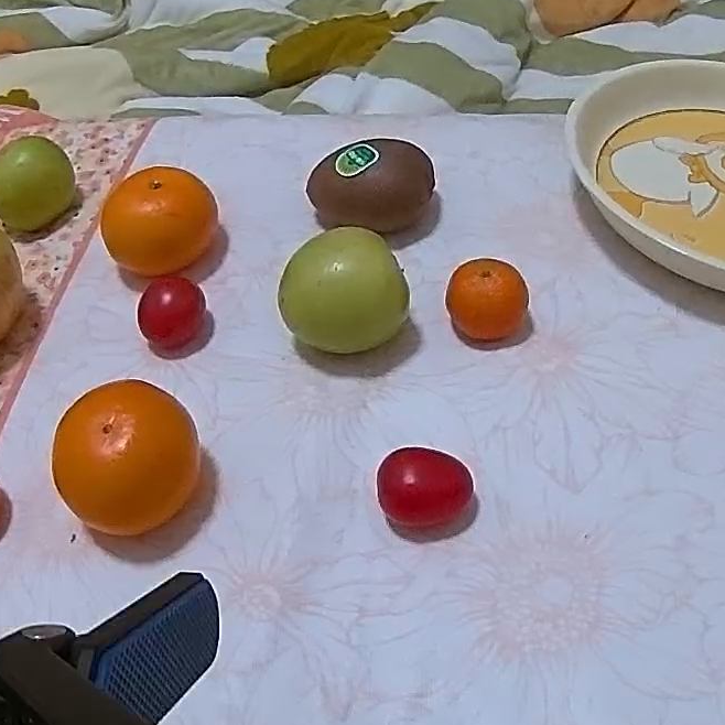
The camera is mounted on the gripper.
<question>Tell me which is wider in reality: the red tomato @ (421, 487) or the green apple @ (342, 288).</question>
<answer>The green apple</answer>
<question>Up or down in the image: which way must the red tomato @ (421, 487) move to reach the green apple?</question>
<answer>Up</answer>
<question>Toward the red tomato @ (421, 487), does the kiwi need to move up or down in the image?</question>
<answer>Down</answer>
